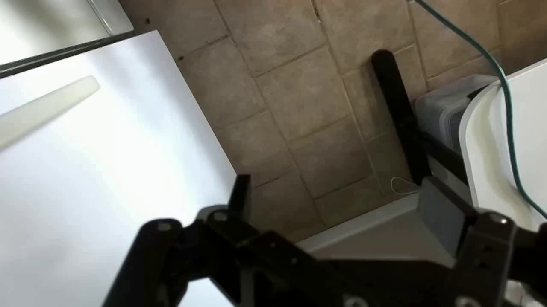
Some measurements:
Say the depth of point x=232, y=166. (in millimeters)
~1263 mm.
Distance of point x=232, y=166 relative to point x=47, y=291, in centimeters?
~93.4 cm.
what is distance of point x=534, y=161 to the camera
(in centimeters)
~55.5 cm.
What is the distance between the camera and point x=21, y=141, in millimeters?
~373 mm.
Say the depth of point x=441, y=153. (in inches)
~40.1 in.
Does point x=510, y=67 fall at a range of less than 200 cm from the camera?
Yes.
